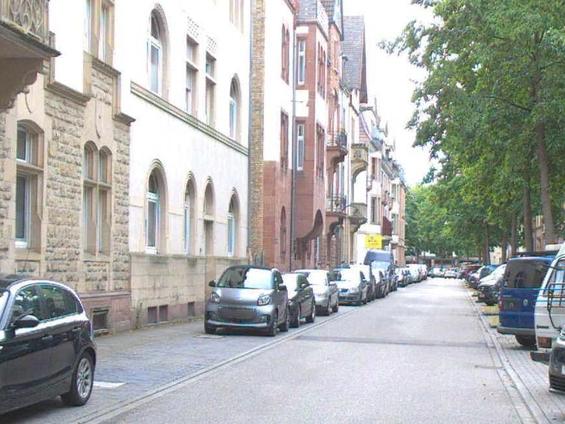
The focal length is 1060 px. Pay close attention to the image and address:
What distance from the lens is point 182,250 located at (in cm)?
2849

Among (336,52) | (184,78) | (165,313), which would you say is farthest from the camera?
(336,52)

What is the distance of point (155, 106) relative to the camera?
26090 mm

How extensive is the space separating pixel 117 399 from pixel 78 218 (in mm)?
8277

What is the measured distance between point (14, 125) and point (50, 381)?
703cm

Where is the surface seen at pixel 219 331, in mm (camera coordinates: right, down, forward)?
(-1515, 2739, 25408)

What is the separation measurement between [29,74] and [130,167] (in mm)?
7792

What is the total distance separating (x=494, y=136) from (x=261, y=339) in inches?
460

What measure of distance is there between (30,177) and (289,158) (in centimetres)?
2807

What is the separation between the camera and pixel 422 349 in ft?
72.8

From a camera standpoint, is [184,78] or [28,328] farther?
[184,78]

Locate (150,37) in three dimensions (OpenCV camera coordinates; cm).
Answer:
(-322, -404, 2630)

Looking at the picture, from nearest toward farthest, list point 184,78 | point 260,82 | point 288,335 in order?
1. point 288,335
2. point 184,78
3. point 260,82

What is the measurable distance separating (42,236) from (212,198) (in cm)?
1347

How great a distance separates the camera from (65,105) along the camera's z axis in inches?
795

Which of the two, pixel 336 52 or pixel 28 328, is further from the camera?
pixel 336 52

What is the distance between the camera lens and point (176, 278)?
27.7 metres

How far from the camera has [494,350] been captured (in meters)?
22.5

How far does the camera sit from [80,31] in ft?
68.7

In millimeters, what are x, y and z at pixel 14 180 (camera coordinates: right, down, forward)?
(-4274, -475, 17244)

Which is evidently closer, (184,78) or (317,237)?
(184,78)

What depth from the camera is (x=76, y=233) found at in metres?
20.7

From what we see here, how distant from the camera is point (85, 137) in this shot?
21.2 m
